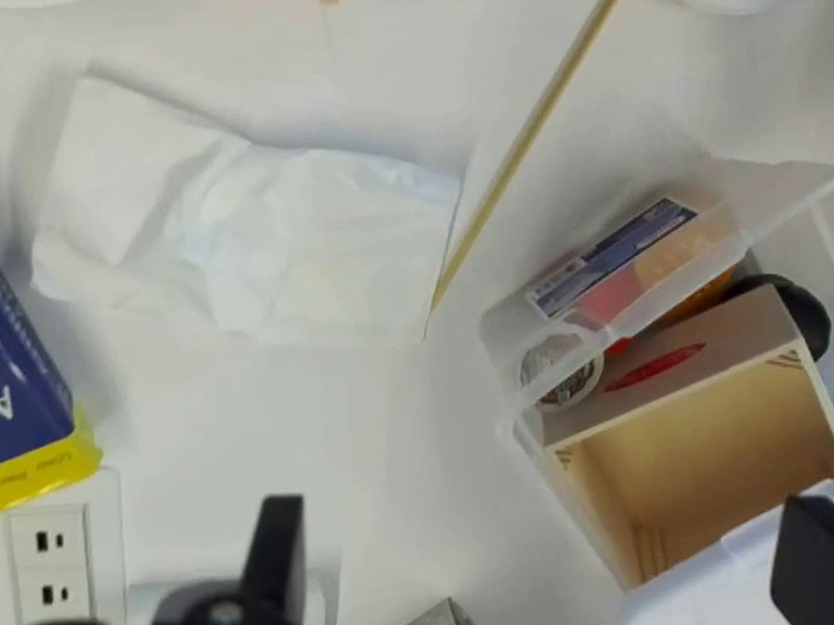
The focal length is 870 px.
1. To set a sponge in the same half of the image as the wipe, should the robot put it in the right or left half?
Left
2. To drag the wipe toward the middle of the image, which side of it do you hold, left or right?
Right
